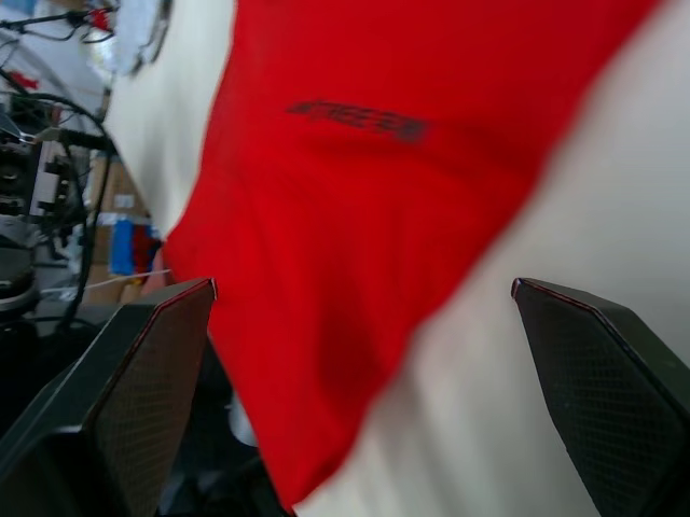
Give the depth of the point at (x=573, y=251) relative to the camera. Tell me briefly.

About 9.5 cm.

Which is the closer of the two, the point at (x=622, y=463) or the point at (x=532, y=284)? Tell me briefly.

The point at (x=622, y=463) is closer.

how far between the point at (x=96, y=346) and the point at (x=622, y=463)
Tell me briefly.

It's about 8.3 cm.

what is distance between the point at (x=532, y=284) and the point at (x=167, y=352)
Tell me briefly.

Approximately 7.5 cm.

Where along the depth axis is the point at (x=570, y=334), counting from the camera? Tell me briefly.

7.7 cm.

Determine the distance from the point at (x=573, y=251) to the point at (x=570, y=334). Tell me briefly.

Just about 2.6 cm.

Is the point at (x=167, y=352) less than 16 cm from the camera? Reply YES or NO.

YES

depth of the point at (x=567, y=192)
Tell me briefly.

Around 9.5 cm.

